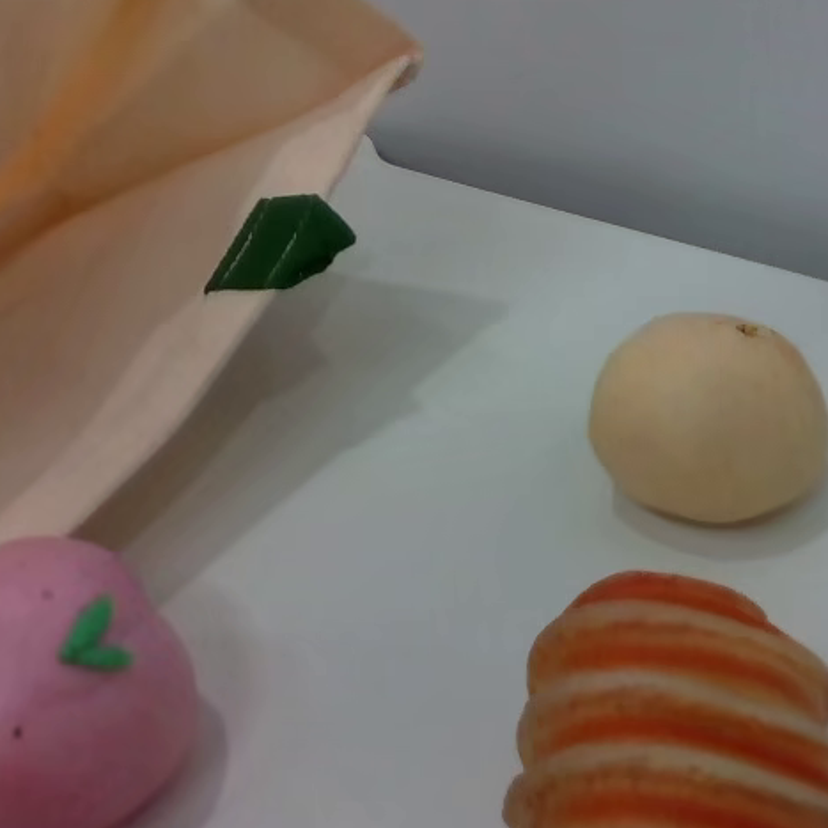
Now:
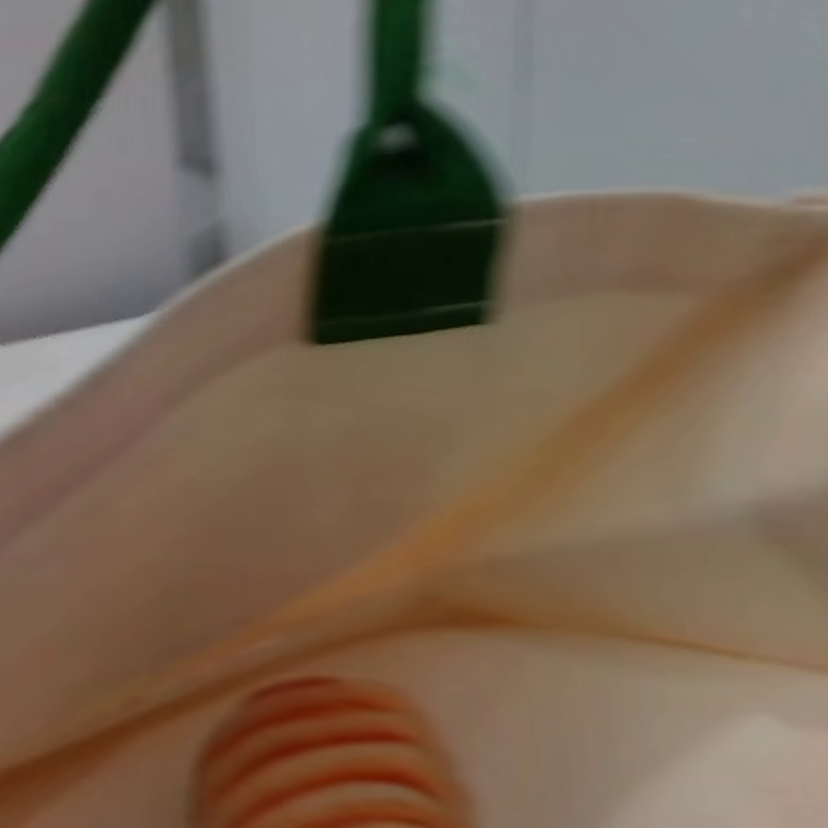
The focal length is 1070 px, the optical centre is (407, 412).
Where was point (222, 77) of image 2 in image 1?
out of view
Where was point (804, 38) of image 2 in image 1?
out of view
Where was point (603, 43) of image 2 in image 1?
out of view
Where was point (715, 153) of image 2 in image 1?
out of view
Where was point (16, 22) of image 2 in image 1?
out of view
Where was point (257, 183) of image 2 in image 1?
out of view
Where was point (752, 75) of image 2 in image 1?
out of view
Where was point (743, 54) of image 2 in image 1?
out of view
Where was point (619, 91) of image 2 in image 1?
out of view
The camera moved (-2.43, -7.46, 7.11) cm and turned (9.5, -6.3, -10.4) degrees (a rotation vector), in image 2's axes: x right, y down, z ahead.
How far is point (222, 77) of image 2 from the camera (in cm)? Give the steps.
In image 1: out of view, so can't triangulate
Depth ≈ 80.4 cm
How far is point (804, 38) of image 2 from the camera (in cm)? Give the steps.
In image 1: out of view, so can't triangulate
Depth ≈ 40.5 cm
